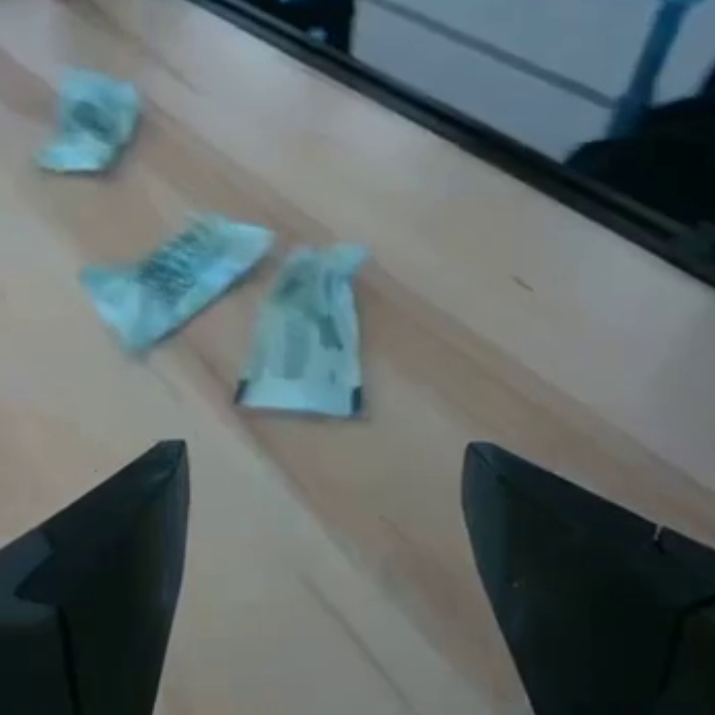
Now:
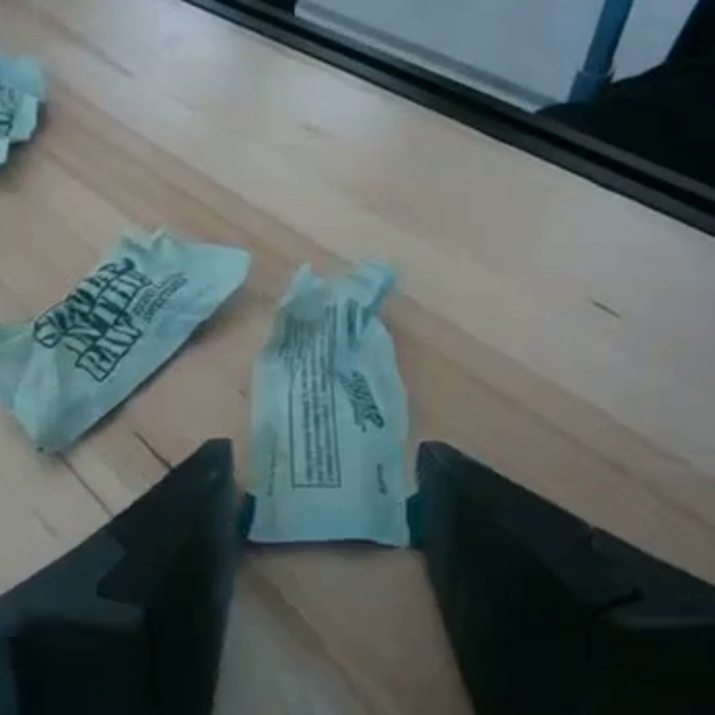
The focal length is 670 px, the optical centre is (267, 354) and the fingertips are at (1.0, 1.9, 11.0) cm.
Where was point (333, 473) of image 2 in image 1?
[300, 371]
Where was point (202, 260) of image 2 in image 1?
[241, 235]
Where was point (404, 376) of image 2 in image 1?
[361, 319]
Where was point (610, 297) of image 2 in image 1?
[529, 276]
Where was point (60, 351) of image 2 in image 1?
[144, 288]
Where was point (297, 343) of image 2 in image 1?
[291, 294]
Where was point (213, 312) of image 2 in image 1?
[246, 270]
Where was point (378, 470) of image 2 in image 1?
[331, 372]
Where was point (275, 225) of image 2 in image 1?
[295, 215]
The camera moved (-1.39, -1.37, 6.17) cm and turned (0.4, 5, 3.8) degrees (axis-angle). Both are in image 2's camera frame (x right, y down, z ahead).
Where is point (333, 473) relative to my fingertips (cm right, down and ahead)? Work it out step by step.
Match in image 1: (300, 371)
Lens distortion: small
With the camera's turn undone = (300, 371) rotated by (-0.4, -5, -3.8) degrees = (243, 375)
Parallax in y = 375 − 473 = -98 px
Pixels from centre = 375 − 354 = 21 px
Depth = (focal length × move down − pixels from centre × move ahead) / parallax = (670 × (-1.37) − 21 × 6.17) / (-98) = (-917.9 − 129.57) / (-98) = -1047.47 / (-98) = 10.7 cm
Right of the camera = (x − centre x) × depth / focal length = (333 − 267) × 10.7 / 670 = 1.1 cm
Down from the camera = (y − centre y) × depth / focal length = (473 − 354) × 10.7 / 670 = 1.9 cm
From the fingertips = (right, down, depth) − fingertips = (1.1, 1.9, 10.7) − (1.0, 1.9, 11.0) = (0.1, 0.0, -0.3) cm
Between the fingers? yes
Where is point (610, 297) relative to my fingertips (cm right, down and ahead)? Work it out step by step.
Match in image 1: (529, 276)
Lens distortion: small
With the camera's turn undone = (529, 276) rotated by (-0.4, -5, -3.8) degrees = (458, 268)
Parallax in x = 458 − 610 = -152 px
Pixels from centre = 458 − 267 = 191 px
Depth = (focal length × move right − pixels from centre × move ahead) / parallax = (670 × (-1.39) − 191 × 6.17) / (-152) = (-931.3 − 1178.47) / (-152) = -2109.77 / (-152) = 13.9 cm
Right of the camera = (x − centre x) × depth / focal length = (610 − 267) × 13.9 / 670 = 7.1 cm
Down from the camera = (y − centre y) × depth / focal length = (297 − 354) × 13.9 / 670 = -1.2 cm
From the fingertips = (right, down, depth) − fingertips = (7.1, -1.2, 13.9) − (1.0, 1.9, 11.0) = (6.1, -3.1, 2.9) cm
Between the fingers? no
